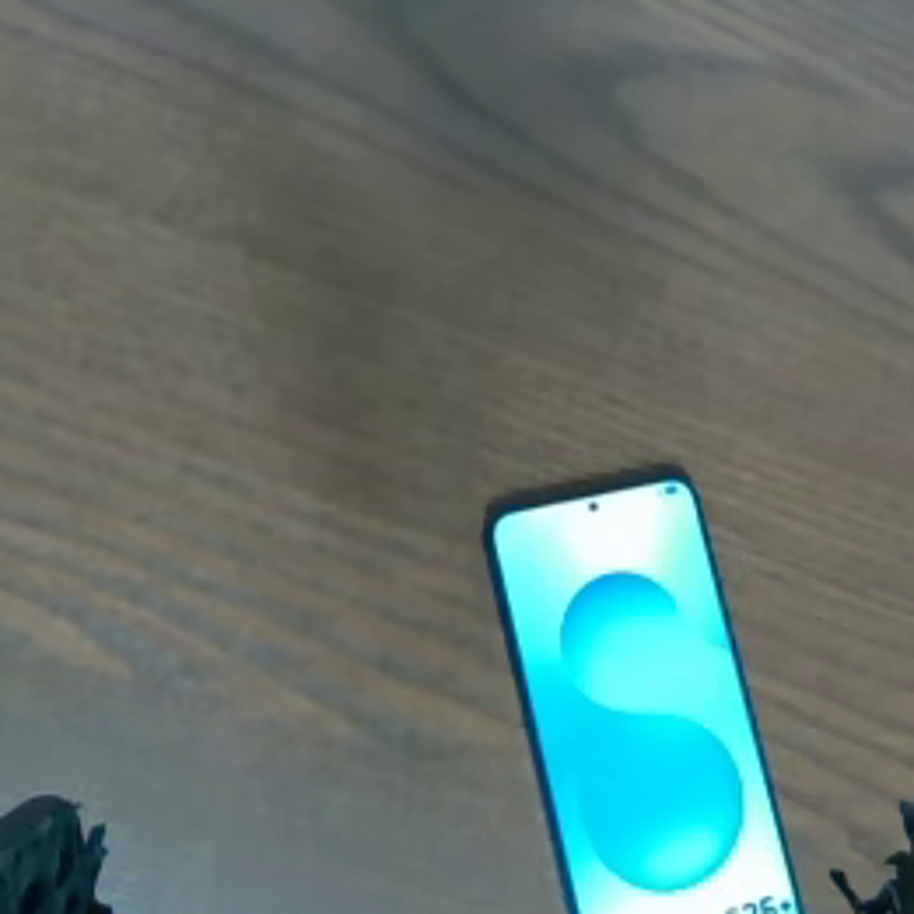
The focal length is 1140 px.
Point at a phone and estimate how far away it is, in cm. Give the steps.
Position in the image: (670, 842)
Edges: (535, 756), (750, 705)
Apparent size = sqrt((750 - 535)^2 + (756 - 705)^2) = 221 px
True size: about 7.4 cm
Distance = focal length * true size / apparent size = 1140 * 7.4 / 221 = 38.2 cm
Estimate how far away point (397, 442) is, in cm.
37.6
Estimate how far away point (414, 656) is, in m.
0.362
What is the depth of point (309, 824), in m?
0.344
